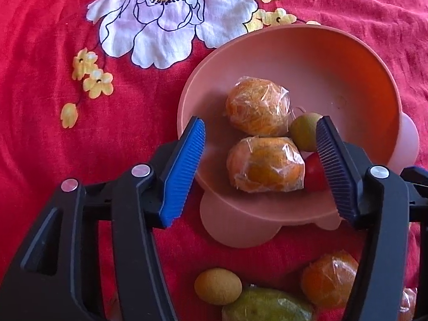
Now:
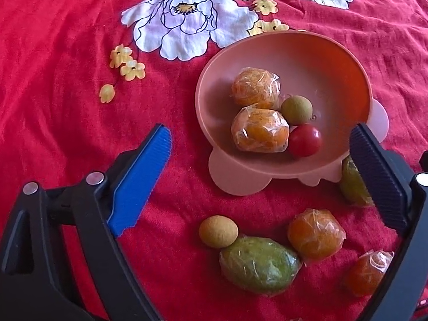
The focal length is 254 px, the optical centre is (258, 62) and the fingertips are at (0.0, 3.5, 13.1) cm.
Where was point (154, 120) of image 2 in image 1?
[127, 152]
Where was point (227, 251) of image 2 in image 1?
[231, 310]
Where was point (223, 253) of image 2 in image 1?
[226, 312]
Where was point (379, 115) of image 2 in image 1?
[408, 129]
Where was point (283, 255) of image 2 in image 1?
[297, 313]
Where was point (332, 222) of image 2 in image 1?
[354, 270]
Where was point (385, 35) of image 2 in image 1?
[407, 27]
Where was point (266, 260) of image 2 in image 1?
[278, 320]
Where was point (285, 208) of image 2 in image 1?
[299, 258]
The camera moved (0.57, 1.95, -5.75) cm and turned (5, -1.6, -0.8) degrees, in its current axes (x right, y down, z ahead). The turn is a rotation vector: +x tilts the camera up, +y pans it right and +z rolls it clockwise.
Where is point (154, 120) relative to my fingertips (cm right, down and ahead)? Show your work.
In image 1: (127, 152)
Lens distortion: too large to triangulate
Estimated depth ≈ 18.9 cm
Right of the camera ≈ -8.4 cm
Down from the camera ≈ 4.7 cm
Offset = (right, down, depth) - fingertips = (-8.4, 4.7, 18.9) - (0.0, 3.5, 13.1) = (-8.4, 1.2, 5.8) cm
Would closing now pinch that exact spot? no
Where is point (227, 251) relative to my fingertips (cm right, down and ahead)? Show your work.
In image 1: (231, 310)
Lens distortion: too large to triangulate
Estimated depth ≈ 13.5 cm
Right of the camera ≈ -2.1 cm
Down from the camera ≈ 12.8 cm
Offset = (right, down, depth) - fingertips = (-2.1, 12.8, 13.5) - (0.0, 3.5, 13.1) = (-2.1, 9.3, 0.4) cm
Would closing now pinch that exact spot? no
